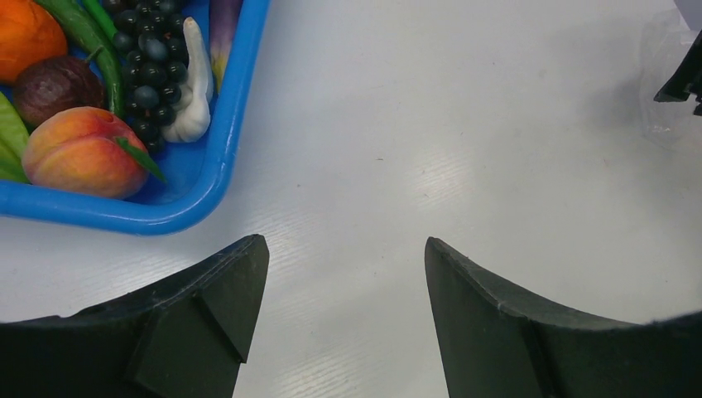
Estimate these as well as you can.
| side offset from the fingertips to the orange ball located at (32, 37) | Left: 10 inches. |
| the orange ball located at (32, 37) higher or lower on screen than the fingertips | Higher. |
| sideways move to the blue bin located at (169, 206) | Left: 4 inches. |
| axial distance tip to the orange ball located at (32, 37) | 7 inches. |
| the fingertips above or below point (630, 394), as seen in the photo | Above. |
